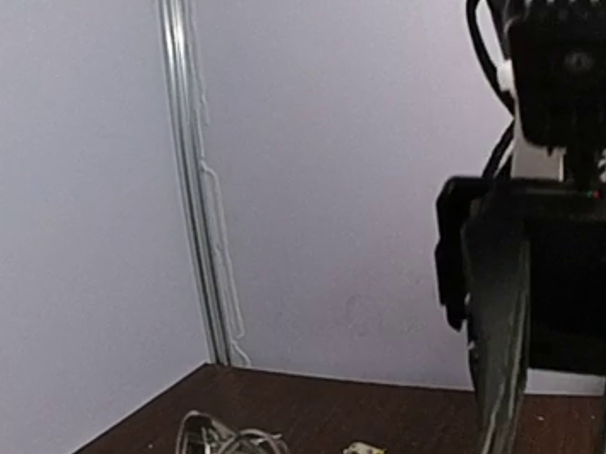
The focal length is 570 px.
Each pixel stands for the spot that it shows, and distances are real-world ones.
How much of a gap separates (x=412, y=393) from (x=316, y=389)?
0.501ft

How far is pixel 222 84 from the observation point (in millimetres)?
953

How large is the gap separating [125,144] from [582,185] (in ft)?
2.673

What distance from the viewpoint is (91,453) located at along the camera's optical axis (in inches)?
29.38

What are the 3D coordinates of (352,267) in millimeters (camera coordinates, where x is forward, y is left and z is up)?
(913, -79, -64)

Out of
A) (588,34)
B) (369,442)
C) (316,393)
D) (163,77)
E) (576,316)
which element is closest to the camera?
(588,34)

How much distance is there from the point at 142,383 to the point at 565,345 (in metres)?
0.832

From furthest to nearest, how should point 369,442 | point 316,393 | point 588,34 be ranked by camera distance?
point 316,393 > point 369,442 > point 588,34

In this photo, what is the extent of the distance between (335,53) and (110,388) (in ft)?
2.037

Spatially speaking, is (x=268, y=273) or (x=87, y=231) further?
(x=268, y=273)

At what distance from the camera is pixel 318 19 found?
0.844 meters

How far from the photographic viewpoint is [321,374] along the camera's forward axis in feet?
3.255

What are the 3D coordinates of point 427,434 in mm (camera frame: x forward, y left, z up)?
(710, -162, -273)

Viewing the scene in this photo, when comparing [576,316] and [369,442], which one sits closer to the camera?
[576,316]

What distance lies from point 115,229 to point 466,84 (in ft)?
1.865

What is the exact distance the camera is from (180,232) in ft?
3.308

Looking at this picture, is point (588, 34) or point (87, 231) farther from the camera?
point (87, 231)

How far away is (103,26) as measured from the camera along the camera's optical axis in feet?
2.735

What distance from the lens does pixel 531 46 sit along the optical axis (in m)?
0.125

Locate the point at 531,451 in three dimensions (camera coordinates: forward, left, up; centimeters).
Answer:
(62.6, -27.6, -27.5)

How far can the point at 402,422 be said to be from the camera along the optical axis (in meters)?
0.750

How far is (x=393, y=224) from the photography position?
0.864 m

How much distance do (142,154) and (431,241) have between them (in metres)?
0.487
